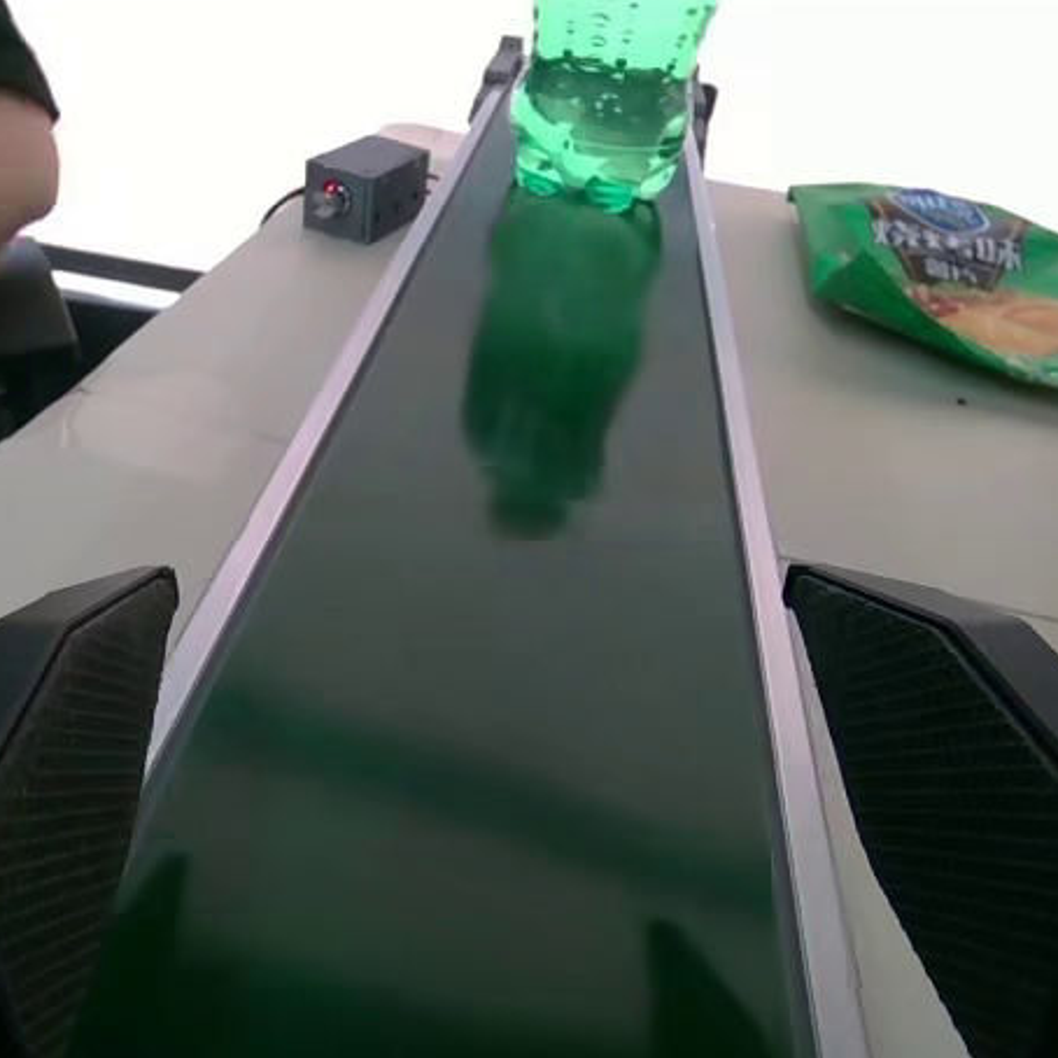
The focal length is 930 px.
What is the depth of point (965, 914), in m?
0.071
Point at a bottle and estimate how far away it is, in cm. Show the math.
Pixel: (614, 73)
Endpoints: (532, 59), (691, 82)
Apparent size = √((691 - 532)² + (82 - 59)²) = 161 px
Physical size ≈ 5.3 cm
Depth = focal length · physical size / apparent size = 930 · 5.3 / 161 = 30.6 cm
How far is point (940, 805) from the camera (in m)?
0.074
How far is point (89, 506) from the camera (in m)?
0.276
